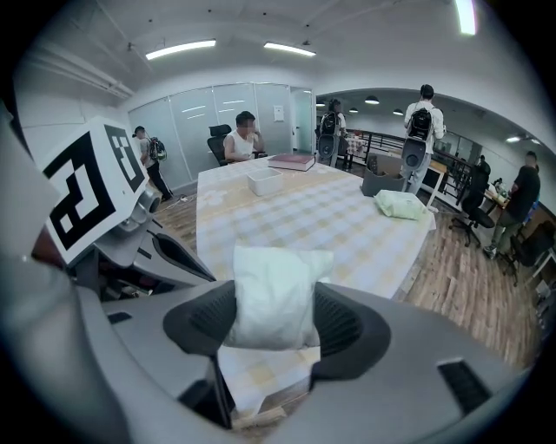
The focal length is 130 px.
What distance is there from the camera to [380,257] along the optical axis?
0.250 meters

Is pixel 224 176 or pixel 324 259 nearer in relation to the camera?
pixel 324 259

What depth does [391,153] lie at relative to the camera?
1.663 meters

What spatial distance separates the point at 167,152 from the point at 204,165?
3.404ft

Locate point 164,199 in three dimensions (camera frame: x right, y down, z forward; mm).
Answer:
(-2605, -474, 2500)

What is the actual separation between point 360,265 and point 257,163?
3.112ft

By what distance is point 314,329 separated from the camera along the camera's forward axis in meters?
0.080

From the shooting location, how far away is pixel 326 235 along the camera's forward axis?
1.059 feet

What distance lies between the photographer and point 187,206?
2.129 m

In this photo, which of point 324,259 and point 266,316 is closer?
point 266,316

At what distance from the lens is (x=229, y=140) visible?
52.14 inches

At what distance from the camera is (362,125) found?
335.4cm

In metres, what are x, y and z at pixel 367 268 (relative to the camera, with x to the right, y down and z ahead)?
(0.190, 0.104, 0.235)

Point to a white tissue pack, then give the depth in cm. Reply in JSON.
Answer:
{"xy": [276, 291], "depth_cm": 8.0}

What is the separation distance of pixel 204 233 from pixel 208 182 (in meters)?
0.476

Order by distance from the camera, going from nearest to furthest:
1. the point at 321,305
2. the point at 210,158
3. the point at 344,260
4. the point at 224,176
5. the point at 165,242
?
the point at 321,305
the point at 165,242
the point at 344,260
the point at 224,176
the point at 210,158

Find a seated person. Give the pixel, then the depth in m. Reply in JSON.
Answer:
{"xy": [243, 140], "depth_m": 1.376}

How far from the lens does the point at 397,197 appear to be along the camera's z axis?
337mm

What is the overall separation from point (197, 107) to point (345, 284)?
4113 mm
